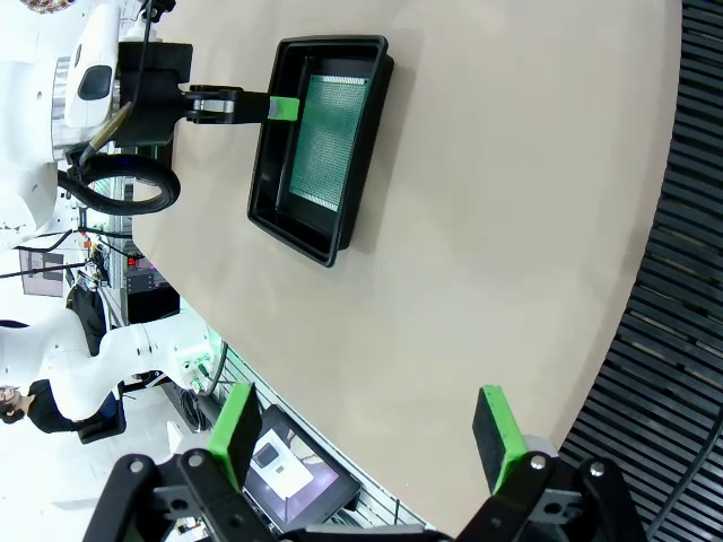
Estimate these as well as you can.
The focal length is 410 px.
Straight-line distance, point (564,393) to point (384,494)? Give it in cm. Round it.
43 centimetres.
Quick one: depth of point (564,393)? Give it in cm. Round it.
24 centimetres.
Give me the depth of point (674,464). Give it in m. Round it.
0.16 metres.
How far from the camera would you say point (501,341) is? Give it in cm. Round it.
26 centimetres.
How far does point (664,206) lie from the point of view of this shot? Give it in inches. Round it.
6 inches.
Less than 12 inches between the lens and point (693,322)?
Yes.
